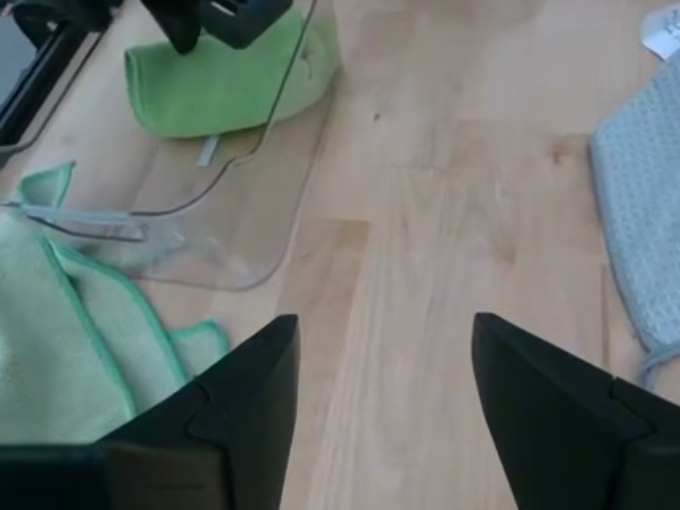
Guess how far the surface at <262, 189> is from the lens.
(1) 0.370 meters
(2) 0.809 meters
1
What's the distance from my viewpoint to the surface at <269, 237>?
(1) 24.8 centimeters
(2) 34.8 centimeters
2
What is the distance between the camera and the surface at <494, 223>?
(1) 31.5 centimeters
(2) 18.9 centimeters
1
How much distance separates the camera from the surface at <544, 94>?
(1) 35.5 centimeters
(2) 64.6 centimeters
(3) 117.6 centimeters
1
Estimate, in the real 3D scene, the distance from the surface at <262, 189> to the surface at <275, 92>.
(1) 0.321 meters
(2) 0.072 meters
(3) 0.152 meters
2
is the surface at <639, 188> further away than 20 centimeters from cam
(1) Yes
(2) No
1
